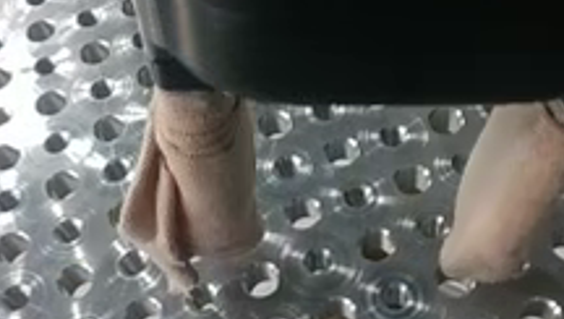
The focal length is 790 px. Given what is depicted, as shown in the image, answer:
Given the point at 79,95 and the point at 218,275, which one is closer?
the point at 218,275

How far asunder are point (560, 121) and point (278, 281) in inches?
3.24

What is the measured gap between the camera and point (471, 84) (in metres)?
0.091

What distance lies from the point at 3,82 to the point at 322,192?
0.100m

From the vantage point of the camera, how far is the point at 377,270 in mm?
183

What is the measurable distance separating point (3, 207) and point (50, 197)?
12 millimetres

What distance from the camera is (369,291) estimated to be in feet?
0.593

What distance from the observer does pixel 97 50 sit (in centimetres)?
23.3

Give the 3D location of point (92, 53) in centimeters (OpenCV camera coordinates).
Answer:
(-5.5, -3.1, 23.3)

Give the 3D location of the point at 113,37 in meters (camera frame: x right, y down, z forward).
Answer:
(-0.049, -0.035, 0.235)

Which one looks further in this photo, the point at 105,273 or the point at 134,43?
the point at 134,43

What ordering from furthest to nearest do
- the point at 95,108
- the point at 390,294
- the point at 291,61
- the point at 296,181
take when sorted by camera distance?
the point at 95,108
the point at 296,181
the point at 390,294
the point at 291,61

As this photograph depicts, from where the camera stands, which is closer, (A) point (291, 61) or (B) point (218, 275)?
(A) point (291, 61)

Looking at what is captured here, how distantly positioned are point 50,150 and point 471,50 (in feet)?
0.501

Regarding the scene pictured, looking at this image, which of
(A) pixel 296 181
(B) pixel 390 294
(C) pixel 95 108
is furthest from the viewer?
(C) pixel 95 108

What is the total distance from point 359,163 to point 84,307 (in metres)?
0.075

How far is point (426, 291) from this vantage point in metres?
0.179

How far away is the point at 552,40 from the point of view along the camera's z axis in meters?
0.087

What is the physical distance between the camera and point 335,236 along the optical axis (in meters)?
0.190

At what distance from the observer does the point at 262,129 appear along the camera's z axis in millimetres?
210

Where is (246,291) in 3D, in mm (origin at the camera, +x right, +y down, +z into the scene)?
(-8, 31, 185)

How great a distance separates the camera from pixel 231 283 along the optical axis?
187 mm
